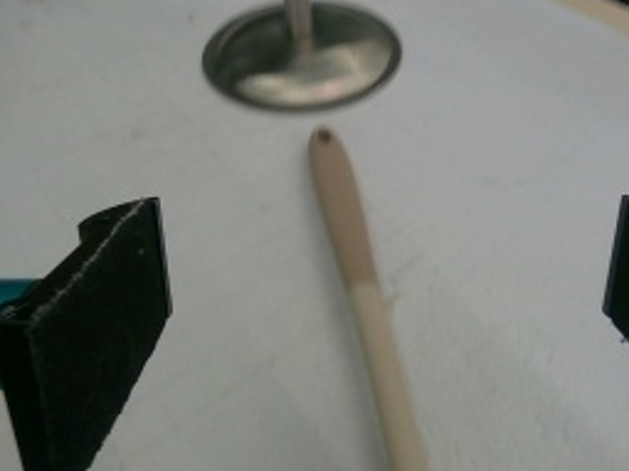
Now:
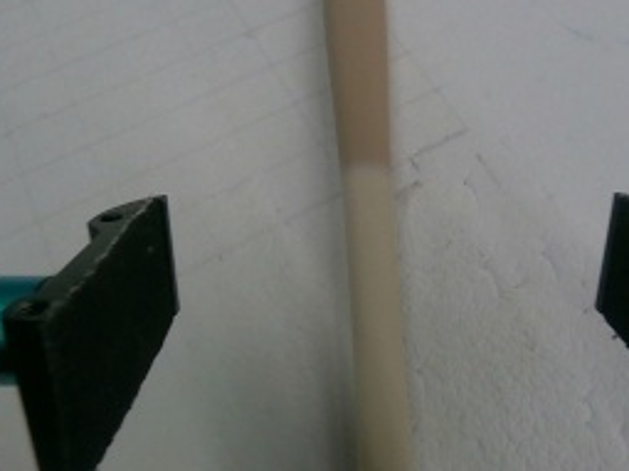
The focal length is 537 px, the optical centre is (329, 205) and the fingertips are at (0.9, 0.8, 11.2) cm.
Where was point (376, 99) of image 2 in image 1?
[360, 242]
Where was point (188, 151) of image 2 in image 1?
[235, 293]
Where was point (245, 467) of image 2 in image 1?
out of view
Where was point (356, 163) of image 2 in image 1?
[355, 283]
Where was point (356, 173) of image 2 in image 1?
[357, 289]
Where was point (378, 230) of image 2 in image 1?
[377, 327]
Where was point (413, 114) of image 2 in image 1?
[386, 249]
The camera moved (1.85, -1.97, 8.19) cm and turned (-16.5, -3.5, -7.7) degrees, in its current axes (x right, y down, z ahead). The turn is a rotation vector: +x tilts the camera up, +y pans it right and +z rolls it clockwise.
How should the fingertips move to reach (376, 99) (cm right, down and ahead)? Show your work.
Match in image 1: (360, 242)
Lens distortion: small
Corrected for the turn = (360, 242) rotated by (16.5, 3.5, 7.7) degrees = (399, 92)
Parallax in x = 399 - 376 = 23 px
Pixels from centre = 399 - 329 = 70 px
Depth = (focal length * move right - pixels from centre * move ahead) / parallax = (537 * 1.85 - 70 * 8.19) / 23 = (993.45 - 573.3) / 23 = 420.15 / 23 = 18.3 cm
Right of the camera = (x - centre x) * depth / focal length = (376 - 329) * 18.3 / 537 = 1.6 cm
Down from the camera = (y - centre y) * depth / focal length = (99 - 205) * 18.3 / 537 = -3.6 cm
Offset = (right, down, depth) - fingertips = (1.6, -3.6, 18.3) - (0.9, 0.8, 11.2) = (0.7, -4.4, 7.1) cm
Between the fingers? no
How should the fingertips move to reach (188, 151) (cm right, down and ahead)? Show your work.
Match in image 1: (235, 293)
Lens distortion: small
Corrected for the turn = (235, 293) rotated by (16.5, 3.5, 7.7) degrees = (268, 126)
Parallax in x = 268 - 188 = 80 px
Pixels from centre = 268 - 329 = -61 px
Depth = (focal length * move right - pixels from centre * move ahead) / parallax = (537 * 1.85 - (-61) * 8.19) / 80 = (993.45 - (-499.59)) / 80 = 1493.04 / 80 = 18.7 cm
Right of the camera = (x - centre x) * depth / focal length = (188 - 329) * 18.7 / 537 = -4.9 cm
Down from the camera = (y - centre y) * depth / focal length = (151 - 205) * 18.7 / 537 = -1.9 cm
Offset = (right, down, depth) - fingertips = (-4.9, -1.9, 18.7) - (0.9, 0.8, 11.2) = (-5.8, -2.7, 7.5) cm
Between the fingers? no
